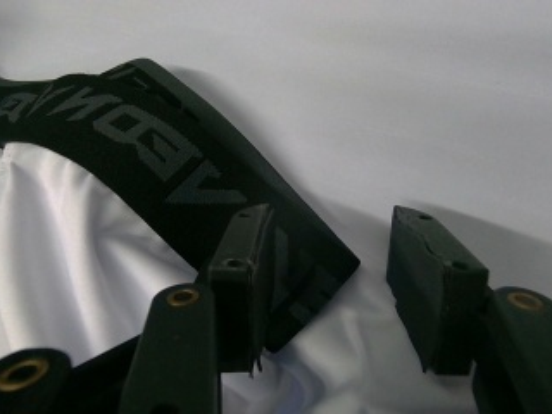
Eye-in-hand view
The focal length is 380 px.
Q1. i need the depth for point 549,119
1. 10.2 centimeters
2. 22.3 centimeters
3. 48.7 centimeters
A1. 1

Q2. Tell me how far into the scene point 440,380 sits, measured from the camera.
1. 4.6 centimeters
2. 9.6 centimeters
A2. 2

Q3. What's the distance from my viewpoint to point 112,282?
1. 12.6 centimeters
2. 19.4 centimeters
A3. 1

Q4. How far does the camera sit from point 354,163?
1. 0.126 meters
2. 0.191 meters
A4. 1

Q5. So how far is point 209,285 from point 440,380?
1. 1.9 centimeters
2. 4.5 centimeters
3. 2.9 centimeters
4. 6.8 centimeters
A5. 4

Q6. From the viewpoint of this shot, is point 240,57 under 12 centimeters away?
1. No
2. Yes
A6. 1

